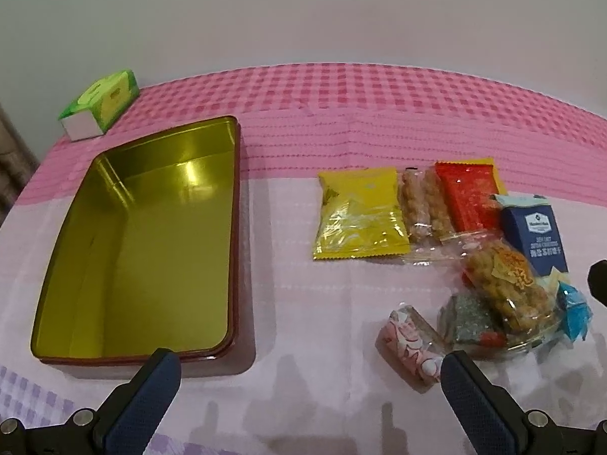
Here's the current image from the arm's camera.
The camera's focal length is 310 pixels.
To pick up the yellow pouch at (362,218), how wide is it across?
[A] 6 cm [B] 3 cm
A

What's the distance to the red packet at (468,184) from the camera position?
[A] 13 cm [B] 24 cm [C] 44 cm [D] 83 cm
B

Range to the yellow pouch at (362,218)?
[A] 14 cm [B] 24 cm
B

